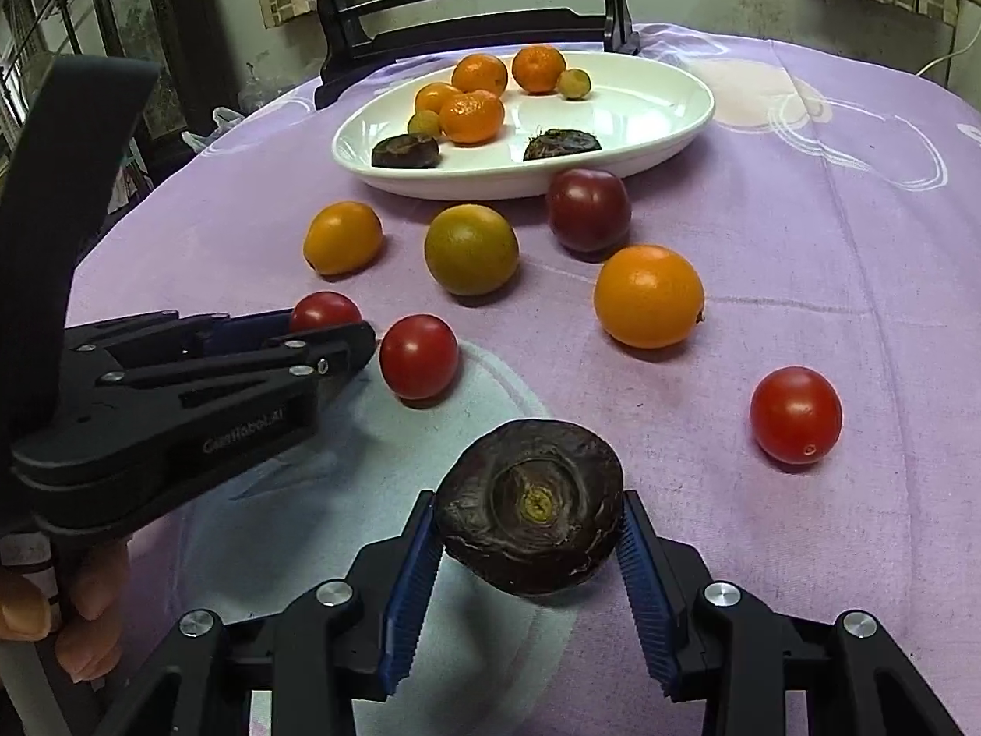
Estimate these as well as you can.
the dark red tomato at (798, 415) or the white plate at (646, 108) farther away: the white plate
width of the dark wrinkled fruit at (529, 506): 4.3 cm
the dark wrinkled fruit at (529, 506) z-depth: 10.8 cm
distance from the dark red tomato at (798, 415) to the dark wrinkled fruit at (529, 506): 8.2 cm
